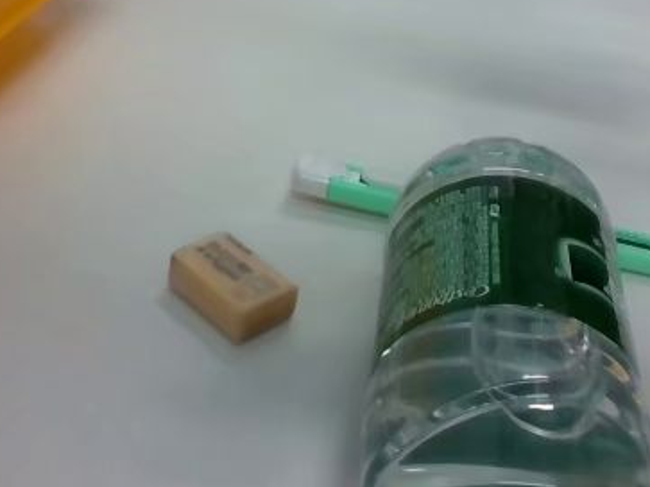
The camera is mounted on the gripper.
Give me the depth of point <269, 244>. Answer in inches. 13.4 inches
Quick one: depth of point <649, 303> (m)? 0.350 meters
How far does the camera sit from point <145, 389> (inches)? 11.1 inches
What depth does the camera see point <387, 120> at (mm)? 420 millimeters
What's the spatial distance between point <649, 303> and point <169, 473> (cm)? 16.8 centimeters
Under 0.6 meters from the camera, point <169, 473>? yes
